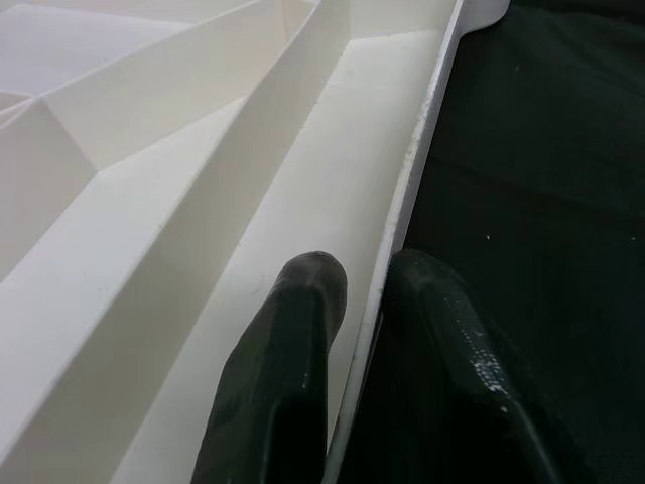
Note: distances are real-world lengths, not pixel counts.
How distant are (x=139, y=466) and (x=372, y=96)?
19.0 cm

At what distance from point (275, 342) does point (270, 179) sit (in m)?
0.13

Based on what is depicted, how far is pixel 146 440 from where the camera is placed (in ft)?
0.40

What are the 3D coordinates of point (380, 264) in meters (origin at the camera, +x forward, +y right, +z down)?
(0.089, 0.012, 0.005)

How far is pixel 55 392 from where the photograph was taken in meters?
0.09

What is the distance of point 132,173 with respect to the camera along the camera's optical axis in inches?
7.91

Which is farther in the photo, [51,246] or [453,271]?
[51,246]

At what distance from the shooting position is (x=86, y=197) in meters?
0.20

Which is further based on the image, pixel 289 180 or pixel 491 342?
pixel 289 180

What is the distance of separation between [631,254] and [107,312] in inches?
6.86

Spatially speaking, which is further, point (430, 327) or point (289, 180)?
point (289, 180)

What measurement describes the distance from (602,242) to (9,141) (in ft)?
0.79

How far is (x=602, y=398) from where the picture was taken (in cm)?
11.7

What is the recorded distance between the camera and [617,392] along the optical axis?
11.8cm

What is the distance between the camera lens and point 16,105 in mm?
182

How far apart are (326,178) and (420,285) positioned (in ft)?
0.38

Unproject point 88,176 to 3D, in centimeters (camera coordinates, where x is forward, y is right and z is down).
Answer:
(20.2, -11.8, -3.2)

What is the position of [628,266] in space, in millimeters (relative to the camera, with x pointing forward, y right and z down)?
(146, 108, 9)

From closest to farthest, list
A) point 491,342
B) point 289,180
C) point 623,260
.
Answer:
1. point 491,342
2. point 623,260
3. point 289,180

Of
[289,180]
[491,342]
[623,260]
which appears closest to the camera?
[491,342]

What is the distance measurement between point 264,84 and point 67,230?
11.1 centimetres

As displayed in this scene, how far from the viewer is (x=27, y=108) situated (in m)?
0.18

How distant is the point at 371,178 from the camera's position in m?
0.18
